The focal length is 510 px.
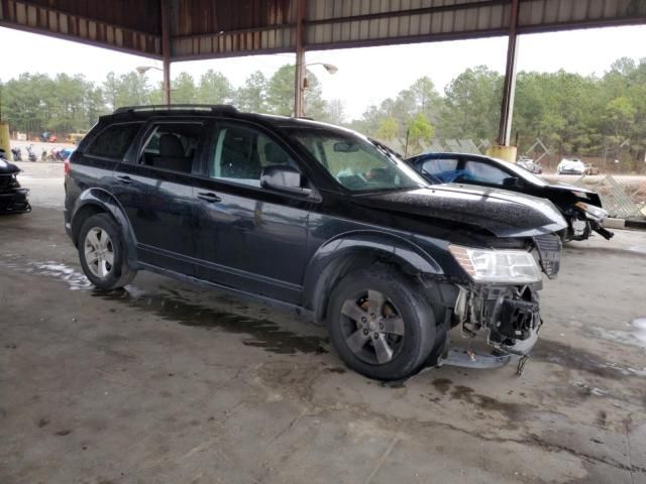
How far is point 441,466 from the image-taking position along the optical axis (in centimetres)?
252

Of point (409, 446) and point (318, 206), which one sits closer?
point (409, 446)

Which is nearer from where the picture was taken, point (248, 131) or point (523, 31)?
point (248, 131)

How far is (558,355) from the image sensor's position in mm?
4027

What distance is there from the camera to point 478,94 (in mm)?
45656

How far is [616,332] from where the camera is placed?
182 inches

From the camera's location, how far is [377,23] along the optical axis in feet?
48.9

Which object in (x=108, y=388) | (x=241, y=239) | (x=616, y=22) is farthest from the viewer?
(x=616, y=22)

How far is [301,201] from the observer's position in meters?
3.57

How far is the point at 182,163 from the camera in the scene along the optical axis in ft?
13.9

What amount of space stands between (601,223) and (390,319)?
6.88 meters

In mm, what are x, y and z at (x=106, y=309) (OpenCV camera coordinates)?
(-1954, 606, 4594)

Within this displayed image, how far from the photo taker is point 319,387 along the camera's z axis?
129 inches

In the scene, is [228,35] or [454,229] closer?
[454,229]

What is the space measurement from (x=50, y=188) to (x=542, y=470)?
1619 centimetres

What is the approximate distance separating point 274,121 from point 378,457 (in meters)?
2.56

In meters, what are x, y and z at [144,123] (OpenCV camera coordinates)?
(-1.63, -1.09, 4.66)

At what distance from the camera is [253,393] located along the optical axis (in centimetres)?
316

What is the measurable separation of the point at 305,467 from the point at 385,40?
47.0 ft

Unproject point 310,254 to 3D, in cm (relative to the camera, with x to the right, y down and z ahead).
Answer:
(-9, 9, 356)

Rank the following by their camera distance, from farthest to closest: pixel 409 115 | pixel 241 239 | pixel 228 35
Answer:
pixel 409 115
pixel 228 35
pixel 241 239

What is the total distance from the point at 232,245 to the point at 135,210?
120cm

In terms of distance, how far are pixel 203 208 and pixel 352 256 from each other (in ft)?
4.46
